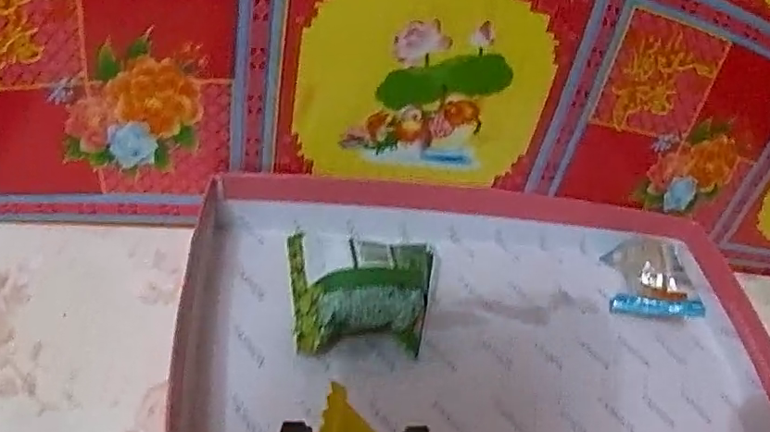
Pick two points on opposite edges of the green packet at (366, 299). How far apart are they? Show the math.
Real size ≈ 5.6 cm
Opposite edges: (290, 292), (427, 305)
Size in pixels = sqrt((427 - 290)^2 + (305 - 292)^2) = 138 px
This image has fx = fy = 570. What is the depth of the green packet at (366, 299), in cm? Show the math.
Distance from the camera = focal length * real size / size in pixels = 570 * 5.6 / 138 = 23.1 cm
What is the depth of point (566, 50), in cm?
22.4
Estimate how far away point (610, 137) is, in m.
0.260
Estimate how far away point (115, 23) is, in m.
0.197
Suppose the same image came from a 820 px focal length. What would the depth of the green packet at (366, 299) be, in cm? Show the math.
Distance from the camera = focal length * real size / size in pixels = 820 * 5.6 / 138 = 33.3 cm
